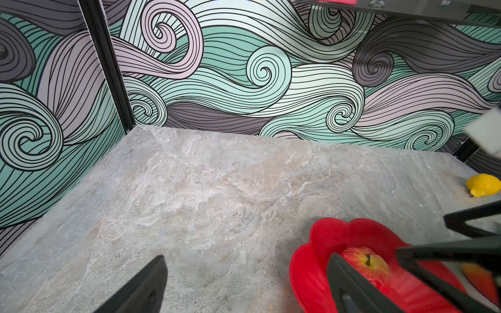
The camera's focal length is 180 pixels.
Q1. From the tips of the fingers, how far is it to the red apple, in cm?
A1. ~22.8 cm

